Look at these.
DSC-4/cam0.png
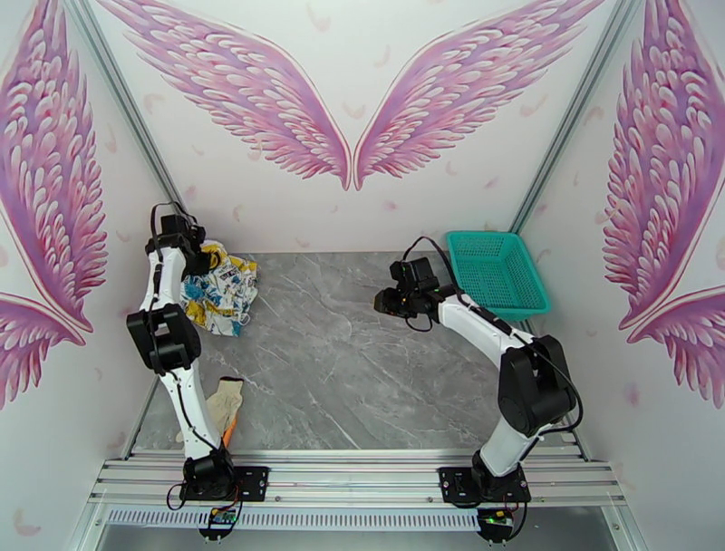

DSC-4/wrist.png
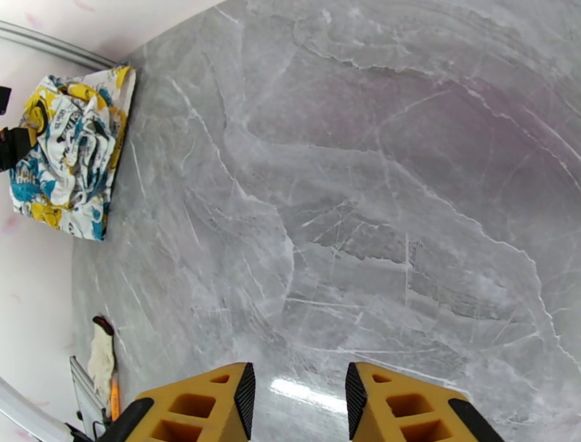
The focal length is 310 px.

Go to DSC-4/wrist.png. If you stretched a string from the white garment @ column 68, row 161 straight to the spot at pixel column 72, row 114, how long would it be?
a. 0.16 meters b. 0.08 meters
b. 0.08 meters

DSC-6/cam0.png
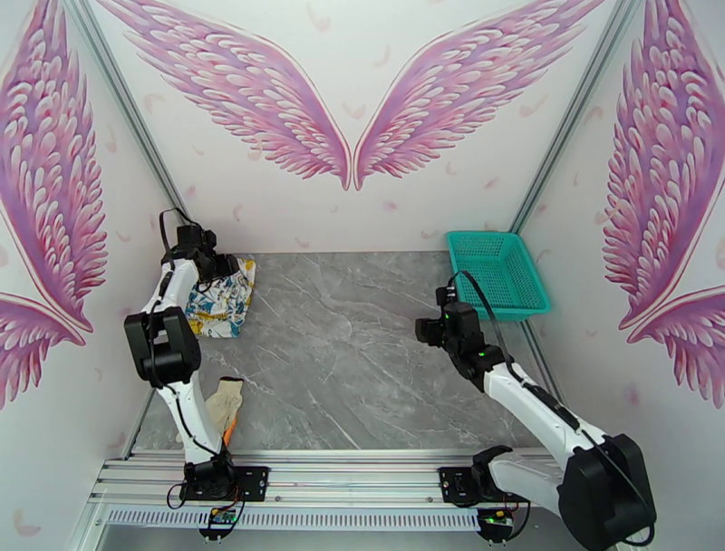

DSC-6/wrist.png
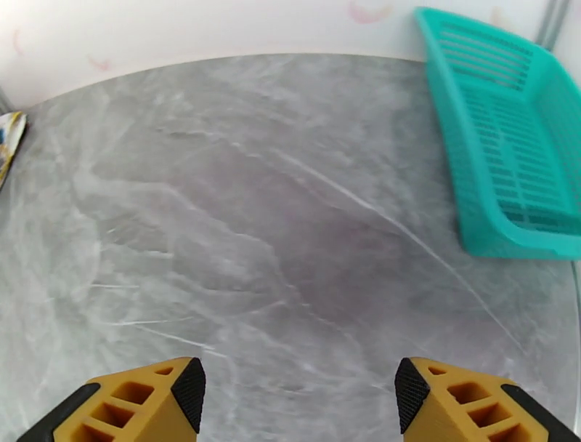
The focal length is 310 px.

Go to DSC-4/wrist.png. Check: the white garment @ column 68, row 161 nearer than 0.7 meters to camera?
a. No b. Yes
b. Yes

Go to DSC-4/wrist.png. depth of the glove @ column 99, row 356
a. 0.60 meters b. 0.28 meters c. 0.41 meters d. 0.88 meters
c. 0.41 meters

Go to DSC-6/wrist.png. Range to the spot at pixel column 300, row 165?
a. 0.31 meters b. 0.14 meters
a. 0.31 meters

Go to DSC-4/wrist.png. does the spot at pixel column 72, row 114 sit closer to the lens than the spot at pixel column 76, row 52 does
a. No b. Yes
b. Yes

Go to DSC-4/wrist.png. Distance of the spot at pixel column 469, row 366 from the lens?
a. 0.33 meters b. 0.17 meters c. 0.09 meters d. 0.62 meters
b. 0.17 meters

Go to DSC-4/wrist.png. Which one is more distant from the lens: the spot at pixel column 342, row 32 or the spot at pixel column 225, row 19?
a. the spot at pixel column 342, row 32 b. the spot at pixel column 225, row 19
b. the spot at pixel column 225, row 19

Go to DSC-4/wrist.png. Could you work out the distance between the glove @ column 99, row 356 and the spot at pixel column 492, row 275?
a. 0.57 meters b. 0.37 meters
a. 0.57 meters

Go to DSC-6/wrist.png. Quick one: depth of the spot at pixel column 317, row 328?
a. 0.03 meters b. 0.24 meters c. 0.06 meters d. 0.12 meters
b. 0.24 meters

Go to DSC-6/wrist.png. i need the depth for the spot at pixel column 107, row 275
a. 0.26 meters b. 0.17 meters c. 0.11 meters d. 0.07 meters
a. 0.26 meters

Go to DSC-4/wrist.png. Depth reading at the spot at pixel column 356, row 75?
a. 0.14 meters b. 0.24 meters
b. 0.24 meters

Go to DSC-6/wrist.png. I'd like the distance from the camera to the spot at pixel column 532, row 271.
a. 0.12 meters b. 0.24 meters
b. 0.24 meters

